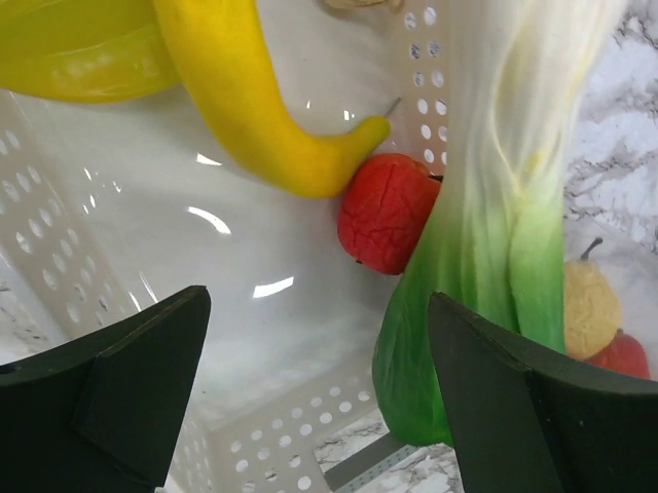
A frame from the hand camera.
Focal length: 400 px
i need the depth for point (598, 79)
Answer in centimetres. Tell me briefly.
31.8 cm from the camera.
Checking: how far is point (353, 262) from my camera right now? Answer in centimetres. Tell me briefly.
Maybe 27.4 cm.
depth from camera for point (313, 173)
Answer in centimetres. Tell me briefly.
Depth: 19.2 cm.
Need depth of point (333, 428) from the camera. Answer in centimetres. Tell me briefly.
About 25.6 cm from the camera.
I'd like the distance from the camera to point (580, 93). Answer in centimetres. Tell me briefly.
Maybe 13.7 cm.
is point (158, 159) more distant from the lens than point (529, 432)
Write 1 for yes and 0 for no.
1
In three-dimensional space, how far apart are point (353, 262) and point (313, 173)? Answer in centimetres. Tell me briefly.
Roughly 9.6 cm.
